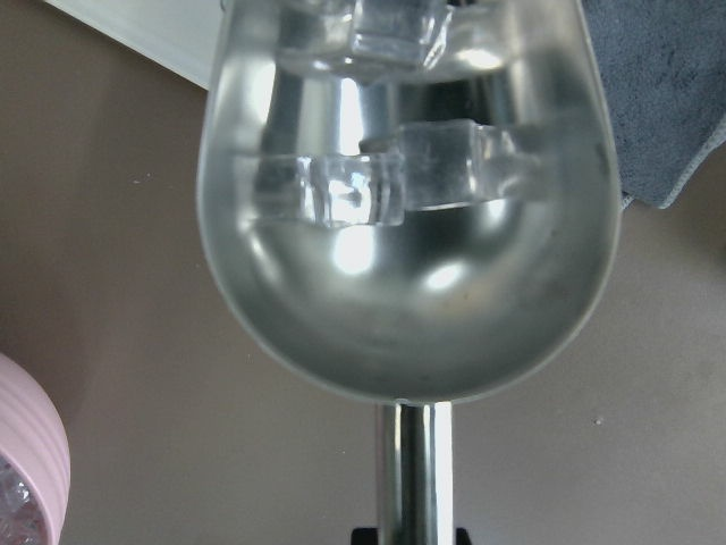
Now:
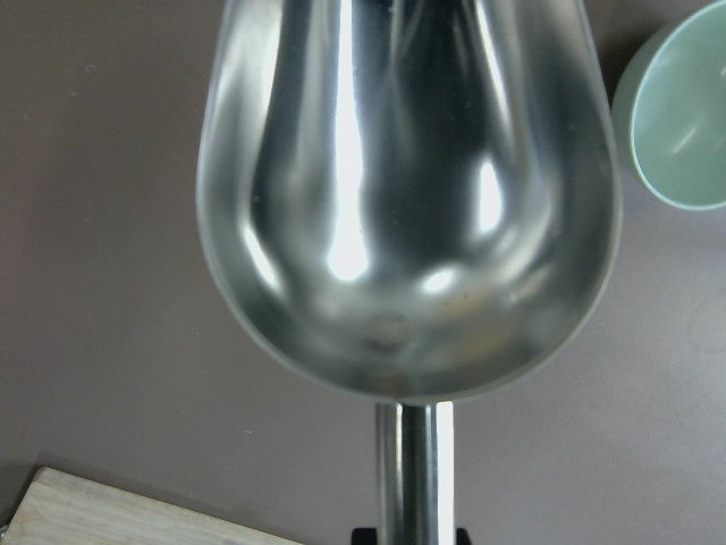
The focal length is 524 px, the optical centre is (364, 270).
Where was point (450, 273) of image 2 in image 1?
moved
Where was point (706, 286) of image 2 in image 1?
out of view
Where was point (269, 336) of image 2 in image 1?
moved
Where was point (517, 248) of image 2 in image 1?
moved
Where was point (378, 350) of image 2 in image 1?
moved
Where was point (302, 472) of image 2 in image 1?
out of view
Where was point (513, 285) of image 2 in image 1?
moved
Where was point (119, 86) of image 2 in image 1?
hidden
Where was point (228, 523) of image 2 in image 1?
out of view
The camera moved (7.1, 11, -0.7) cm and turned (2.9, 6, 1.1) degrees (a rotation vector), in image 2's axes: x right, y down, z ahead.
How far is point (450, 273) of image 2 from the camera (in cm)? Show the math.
Same point in image 1: it moved, so can't triangulate
Depth: about 13.1 cm
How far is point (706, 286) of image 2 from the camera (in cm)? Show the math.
Same point in image 1: out of view, so can't triangulate
Depth: about 45.6 cm
